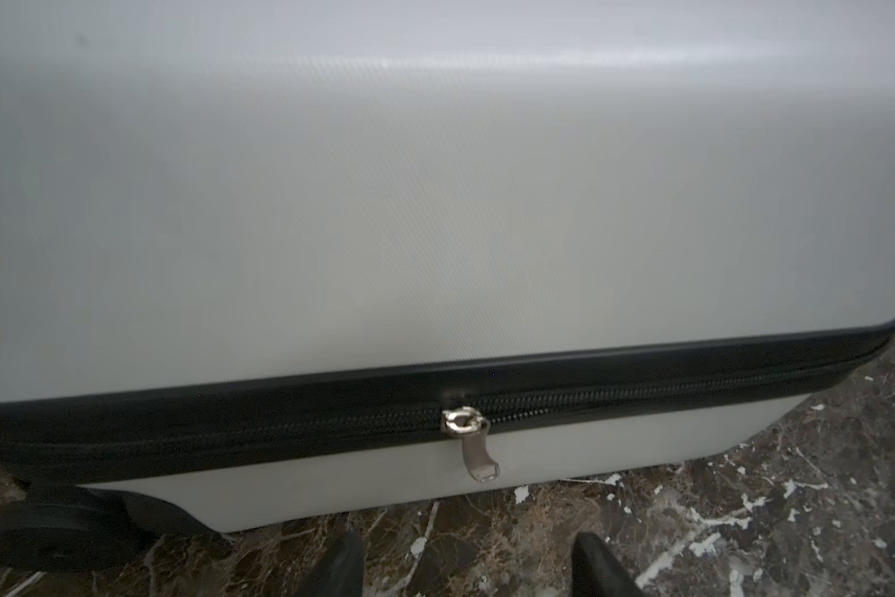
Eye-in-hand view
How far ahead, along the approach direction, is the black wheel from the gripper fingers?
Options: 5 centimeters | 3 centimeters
5 centimeters
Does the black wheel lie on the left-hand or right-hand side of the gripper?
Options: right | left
left
